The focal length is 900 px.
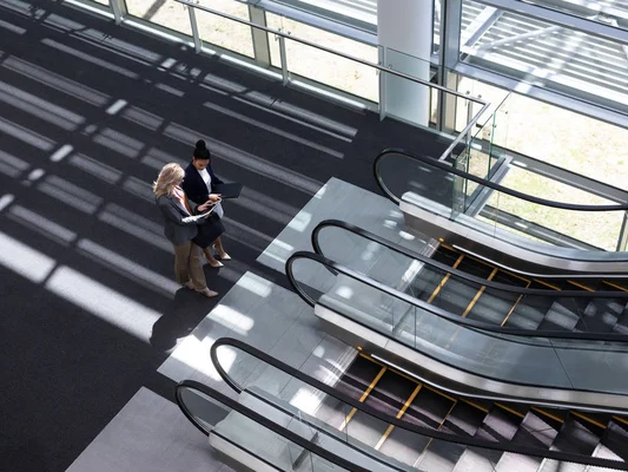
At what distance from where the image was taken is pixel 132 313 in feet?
29.4

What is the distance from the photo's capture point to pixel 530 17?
9679 mm

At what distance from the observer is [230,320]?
8858 mm

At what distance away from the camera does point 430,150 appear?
10.4 metres

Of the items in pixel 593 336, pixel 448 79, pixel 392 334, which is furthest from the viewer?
pixel 448 79

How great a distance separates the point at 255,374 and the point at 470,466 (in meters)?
2.11

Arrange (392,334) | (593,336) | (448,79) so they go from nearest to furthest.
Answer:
(593,336), (392,334), (448,79)

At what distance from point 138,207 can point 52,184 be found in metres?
1.14

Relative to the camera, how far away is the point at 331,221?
836cm

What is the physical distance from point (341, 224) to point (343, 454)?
6.95 ft

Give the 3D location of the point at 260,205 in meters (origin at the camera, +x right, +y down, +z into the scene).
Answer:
(-0.59, -0.33, 9.95)

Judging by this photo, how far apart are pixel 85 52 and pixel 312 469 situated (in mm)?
7300

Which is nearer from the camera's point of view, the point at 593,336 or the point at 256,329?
the point at 593,336

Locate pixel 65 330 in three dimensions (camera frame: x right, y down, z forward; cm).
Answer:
(-244, 93, 886)

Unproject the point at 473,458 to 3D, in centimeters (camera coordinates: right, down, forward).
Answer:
(132, 185, 749)

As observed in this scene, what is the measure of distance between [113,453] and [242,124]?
4532 millimetres

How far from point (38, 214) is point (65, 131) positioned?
1.42m

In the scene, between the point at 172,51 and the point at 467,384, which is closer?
the point at 467,384

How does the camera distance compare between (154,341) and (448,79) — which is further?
(448,79)

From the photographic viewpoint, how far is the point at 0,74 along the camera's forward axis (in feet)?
39.1

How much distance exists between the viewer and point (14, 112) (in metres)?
11.3

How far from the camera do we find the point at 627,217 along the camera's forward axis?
8315mm

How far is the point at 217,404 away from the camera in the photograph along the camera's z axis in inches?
291
